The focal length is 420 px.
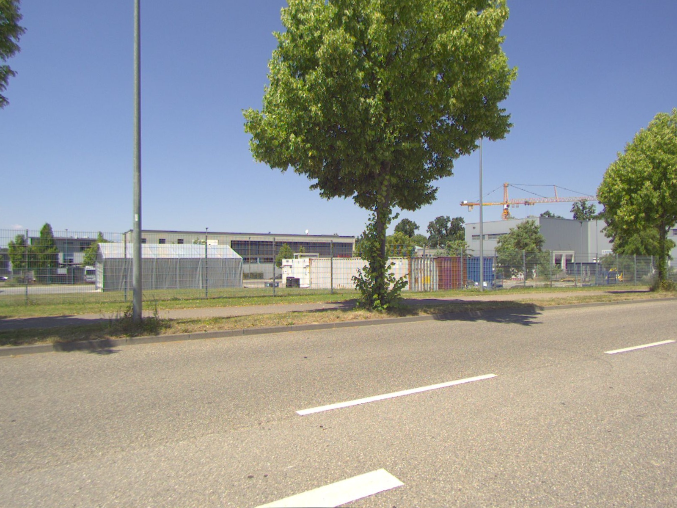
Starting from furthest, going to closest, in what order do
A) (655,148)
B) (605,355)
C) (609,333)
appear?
(655,148), (609,333), (605,355)

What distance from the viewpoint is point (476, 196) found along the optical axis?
1994cm

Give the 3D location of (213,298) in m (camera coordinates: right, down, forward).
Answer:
(-3.86, 1.32, 12.72)

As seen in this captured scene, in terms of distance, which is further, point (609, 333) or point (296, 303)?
point (296, 303)

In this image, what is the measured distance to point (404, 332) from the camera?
8.09m

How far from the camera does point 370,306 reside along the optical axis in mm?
10218

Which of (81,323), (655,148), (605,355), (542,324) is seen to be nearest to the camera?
(605,355)

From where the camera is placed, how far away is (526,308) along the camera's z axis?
12172 mm

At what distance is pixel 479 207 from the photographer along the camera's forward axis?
19826 millimetres

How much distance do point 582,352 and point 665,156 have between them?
15.5 m

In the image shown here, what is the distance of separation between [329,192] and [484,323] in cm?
501

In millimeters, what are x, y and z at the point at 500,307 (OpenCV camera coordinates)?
(4511, 1448, 11904)

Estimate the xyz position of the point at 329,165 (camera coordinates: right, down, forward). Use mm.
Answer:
(-237, -2234, 10977)

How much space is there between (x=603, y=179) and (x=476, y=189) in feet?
17.3

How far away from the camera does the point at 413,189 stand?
11.6 meters

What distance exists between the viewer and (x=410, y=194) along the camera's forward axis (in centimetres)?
1248

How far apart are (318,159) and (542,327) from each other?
612 centimetres

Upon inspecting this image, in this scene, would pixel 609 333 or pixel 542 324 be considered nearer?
pixel 609 333

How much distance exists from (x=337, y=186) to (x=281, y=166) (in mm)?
2063

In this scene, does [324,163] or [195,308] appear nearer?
[195,308]

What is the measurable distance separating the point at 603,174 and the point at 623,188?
0.96 meters

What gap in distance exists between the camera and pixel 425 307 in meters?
10.7

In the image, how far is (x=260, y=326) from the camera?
8007mm
